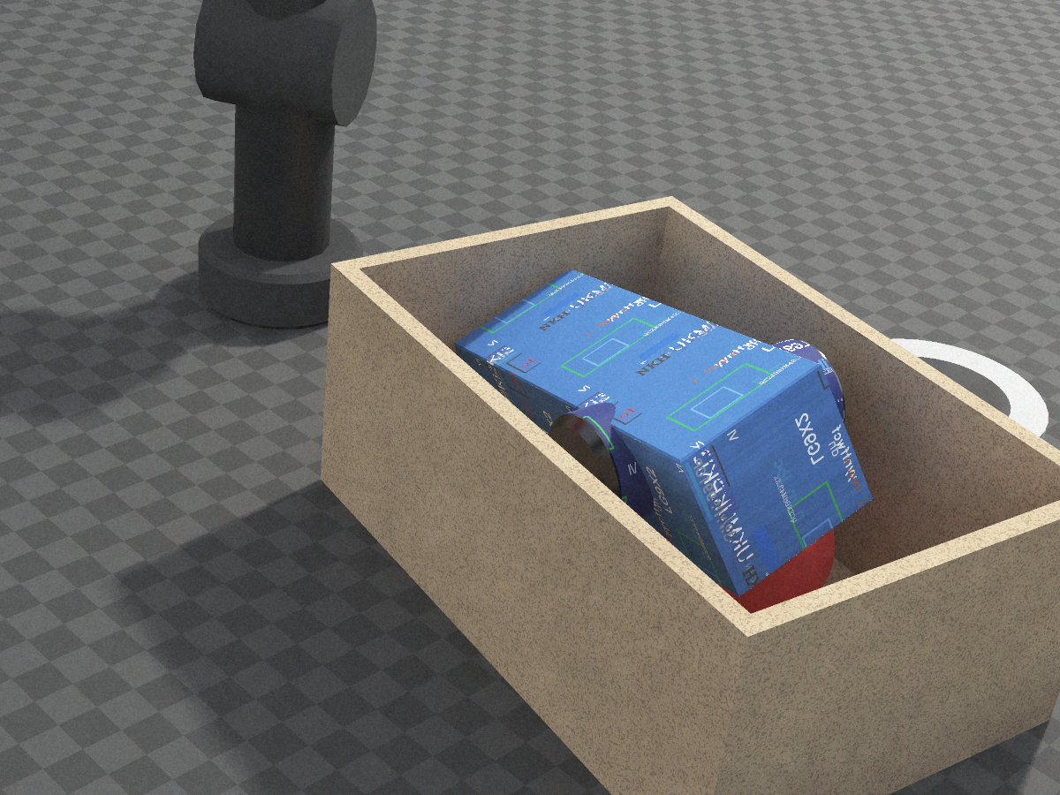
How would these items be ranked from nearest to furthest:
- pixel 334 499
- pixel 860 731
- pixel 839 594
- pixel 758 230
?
1. pixel 839 594
2. pixel 860 731
3. pixel 334 499
4. pixel 758 230

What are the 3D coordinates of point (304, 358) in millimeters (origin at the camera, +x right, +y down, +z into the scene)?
(-125, -22, 961)

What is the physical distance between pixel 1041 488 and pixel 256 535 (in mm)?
355

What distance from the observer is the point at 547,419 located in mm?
790

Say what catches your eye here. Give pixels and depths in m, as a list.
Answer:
- box [685, 419]: 0.699 m

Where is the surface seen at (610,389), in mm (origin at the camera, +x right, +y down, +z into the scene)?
(35, -4, 746)

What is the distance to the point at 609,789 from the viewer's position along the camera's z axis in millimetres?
694

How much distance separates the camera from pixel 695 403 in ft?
2.317

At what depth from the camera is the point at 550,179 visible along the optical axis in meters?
1.201

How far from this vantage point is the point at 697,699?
2.064 ft

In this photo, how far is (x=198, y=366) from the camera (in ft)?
3.090

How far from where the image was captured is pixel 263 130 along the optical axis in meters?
0.941

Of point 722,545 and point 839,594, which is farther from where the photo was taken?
point 722,545

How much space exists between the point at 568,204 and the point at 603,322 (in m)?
0.378

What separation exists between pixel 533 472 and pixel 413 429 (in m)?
0.095

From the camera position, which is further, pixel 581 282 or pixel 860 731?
pixel 581 282

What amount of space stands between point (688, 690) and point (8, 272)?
0.551m

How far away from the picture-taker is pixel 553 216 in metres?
1.150
